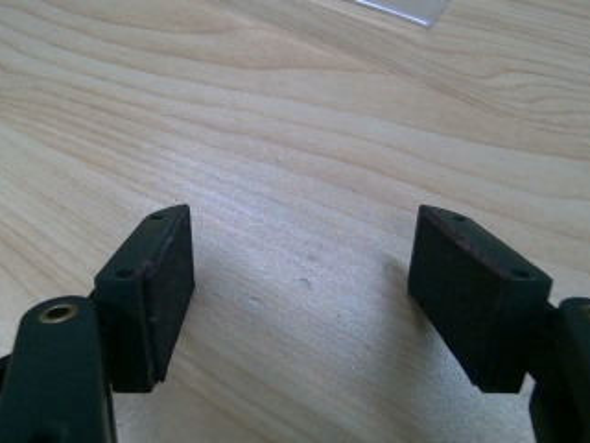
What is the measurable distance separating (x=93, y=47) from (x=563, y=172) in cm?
17.3

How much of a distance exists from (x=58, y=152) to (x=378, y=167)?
4.13 inches

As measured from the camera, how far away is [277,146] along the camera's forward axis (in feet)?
0.432

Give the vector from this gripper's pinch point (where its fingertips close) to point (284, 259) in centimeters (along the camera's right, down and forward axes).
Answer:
(-0.5, 0.4, 0.0)

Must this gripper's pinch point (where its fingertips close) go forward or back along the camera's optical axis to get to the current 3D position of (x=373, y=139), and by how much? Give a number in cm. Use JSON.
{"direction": "forward", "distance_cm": 2.2}

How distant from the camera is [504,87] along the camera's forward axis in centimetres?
15.0

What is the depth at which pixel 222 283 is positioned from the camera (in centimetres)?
10.9

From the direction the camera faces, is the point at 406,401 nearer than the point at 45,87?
Yes

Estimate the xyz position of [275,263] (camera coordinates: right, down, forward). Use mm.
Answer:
(-6, 12, 113)

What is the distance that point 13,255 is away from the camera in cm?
11.0

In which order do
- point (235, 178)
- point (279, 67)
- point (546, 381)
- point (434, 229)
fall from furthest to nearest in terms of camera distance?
1. point (279, 67)
2. point (235, 178)
3. point (434, 229)
4. point (546, 381)

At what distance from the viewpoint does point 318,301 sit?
0.108 m

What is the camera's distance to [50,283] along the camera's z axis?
0.107 m

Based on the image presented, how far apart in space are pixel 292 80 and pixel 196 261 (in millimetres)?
76

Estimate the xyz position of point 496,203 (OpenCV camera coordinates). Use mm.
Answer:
(62, -5, 126)

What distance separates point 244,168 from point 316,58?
0.057 m

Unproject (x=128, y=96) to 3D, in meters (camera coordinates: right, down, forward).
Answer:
(-0.059, -0.044, 0.139)

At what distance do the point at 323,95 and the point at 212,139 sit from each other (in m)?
0.043

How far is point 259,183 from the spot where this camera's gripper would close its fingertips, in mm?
25

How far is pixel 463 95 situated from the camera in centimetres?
14.7

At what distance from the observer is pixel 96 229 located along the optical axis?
115mm

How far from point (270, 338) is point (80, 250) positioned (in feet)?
0.197

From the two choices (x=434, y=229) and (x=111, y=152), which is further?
(x=111, y=152)

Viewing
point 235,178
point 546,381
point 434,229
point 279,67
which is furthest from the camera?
point 279,67

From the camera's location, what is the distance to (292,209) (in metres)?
0.121

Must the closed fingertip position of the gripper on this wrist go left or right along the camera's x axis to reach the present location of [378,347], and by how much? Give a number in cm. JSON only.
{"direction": "right", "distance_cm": 1.9}

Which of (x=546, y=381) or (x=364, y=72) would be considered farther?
(x=364, y=72)
